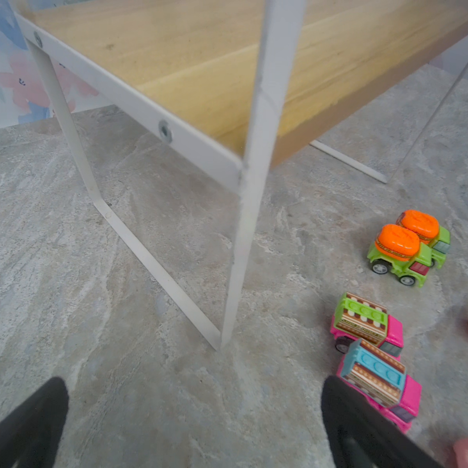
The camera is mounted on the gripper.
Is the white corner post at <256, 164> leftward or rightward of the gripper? right
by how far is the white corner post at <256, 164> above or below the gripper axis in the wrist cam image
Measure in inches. up: 2.8 in
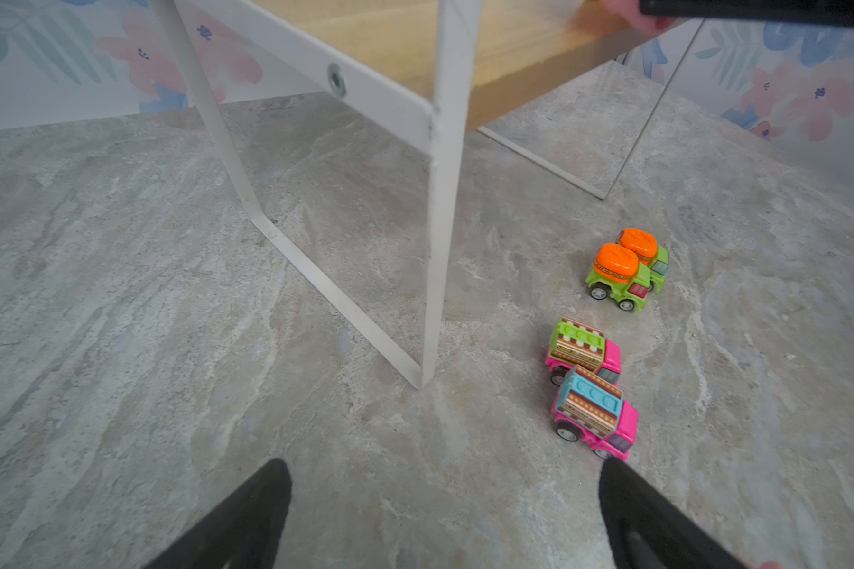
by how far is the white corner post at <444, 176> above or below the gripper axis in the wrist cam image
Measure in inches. up: 2.9 in
